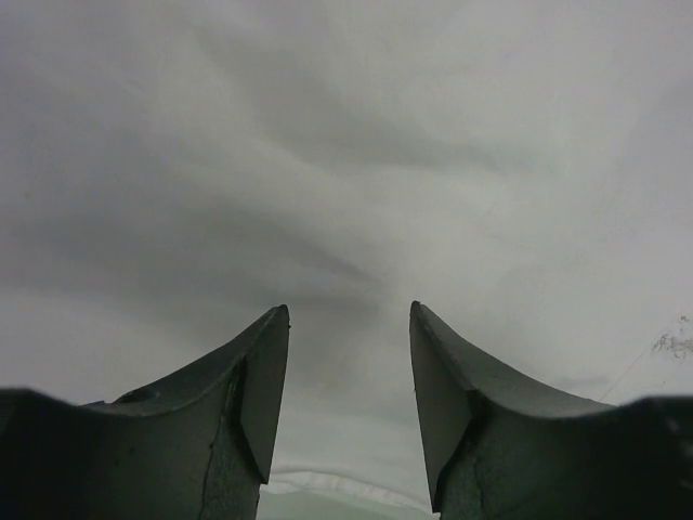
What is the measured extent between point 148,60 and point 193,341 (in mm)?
99

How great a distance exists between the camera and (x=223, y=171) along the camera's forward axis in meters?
0.14

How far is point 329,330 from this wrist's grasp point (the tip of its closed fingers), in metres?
0.03

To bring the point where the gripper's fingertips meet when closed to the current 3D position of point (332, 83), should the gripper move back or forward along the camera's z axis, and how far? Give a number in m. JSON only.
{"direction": "back", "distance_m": 0.019}

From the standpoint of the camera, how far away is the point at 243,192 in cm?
14.2

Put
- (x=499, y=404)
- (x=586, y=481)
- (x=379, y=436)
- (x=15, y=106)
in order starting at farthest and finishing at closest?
1. (x=379, y=436)
2. (x=15, y=106)
3. (x=499, y=404)
4. (x=586, y=481)

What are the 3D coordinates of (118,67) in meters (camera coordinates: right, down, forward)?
(-0.067, -0.055, 0.120)

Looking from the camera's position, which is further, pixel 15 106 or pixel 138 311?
pixel 138 311

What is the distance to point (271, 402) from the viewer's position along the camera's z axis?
0.11 meters

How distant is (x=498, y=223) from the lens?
0.16m

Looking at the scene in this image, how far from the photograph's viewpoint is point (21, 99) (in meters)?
0.12

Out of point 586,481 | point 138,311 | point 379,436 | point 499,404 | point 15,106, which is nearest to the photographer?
point 586,481

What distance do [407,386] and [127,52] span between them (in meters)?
0.16

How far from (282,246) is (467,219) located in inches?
2.73

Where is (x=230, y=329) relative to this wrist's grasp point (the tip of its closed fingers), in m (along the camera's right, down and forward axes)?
(-0.046, 0.008, 0.015)

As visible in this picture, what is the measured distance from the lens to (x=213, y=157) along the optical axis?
0.444 ft

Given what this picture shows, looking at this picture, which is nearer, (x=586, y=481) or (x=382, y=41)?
(x=586, y=481)

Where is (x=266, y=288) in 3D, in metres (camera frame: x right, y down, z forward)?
(-0.032, 0.010, 0.159)

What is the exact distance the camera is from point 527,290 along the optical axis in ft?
0.59

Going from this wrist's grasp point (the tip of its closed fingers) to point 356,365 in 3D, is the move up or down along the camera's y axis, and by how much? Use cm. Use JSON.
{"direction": "down", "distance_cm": 2.6}

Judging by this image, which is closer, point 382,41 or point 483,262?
point 382,41

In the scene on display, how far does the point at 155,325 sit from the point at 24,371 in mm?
52

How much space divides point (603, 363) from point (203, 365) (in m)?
0.20

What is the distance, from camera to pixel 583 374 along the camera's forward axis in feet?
0.69

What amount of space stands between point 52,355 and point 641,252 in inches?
9.50

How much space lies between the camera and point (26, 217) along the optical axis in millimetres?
134

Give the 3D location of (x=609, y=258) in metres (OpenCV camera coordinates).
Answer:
(0.109, -0.001, 0.180)
